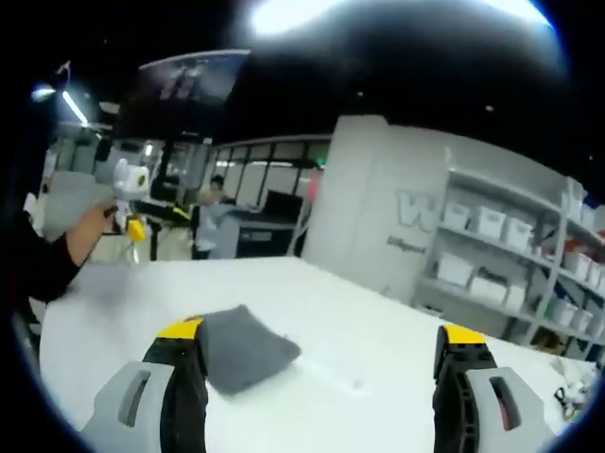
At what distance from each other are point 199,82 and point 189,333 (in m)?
0.707

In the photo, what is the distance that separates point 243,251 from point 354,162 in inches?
75.60

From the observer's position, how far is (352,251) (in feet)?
8.776

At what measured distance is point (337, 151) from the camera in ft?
9.249

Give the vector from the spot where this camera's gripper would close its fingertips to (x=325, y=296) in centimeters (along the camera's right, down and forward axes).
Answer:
(2.9, 18.0, 60.7)

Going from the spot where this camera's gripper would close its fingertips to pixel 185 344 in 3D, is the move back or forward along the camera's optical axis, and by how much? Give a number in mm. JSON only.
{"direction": "back", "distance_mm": 58}

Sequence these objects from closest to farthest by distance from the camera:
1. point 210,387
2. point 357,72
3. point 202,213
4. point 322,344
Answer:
point 210,387, point 322,344, point 357,72, point 202,213

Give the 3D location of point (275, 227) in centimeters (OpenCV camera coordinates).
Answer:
(-51.9, -9.1, 260.7)

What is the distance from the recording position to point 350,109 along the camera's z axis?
107.42 inches

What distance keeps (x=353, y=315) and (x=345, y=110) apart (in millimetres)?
3155

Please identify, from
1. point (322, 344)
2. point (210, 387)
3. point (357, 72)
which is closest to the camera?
point (210, 387)

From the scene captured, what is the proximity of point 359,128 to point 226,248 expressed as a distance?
8.206 ft

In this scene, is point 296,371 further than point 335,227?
No

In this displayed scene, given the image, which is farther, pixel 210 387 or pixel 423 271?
pixel 423 271

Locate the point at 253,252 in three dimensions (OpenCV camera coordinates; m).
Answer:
(-0.780, 0.225, 2.470)

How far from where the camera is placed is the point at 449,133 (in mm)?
2028

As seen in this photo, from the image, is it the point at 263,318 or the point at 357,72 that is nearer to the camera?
the point at 263,318

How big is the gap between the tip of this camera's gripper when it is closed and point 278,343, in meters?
0.272

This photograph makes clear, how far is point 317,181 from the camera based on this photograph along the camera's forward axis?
9.769 feet

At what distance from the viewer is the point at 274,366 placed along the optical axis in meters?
0.292

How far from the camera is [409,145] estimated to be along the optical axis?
90.85 inches

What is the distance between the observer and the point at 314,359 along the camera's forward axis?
0.381 m

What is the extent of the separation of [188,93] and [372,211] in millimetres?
2422

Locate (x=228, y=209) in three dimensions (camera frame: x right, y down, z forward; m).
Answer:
(-1.075, -0.309, 2.310)

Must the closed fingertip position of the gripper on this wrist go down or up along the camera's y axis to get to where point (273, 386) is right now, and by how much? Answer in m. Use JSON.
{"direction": "down", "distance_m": 0.215}

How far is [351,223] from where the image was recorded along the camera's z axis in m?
2.695

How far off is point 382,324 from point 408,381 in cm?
28.0
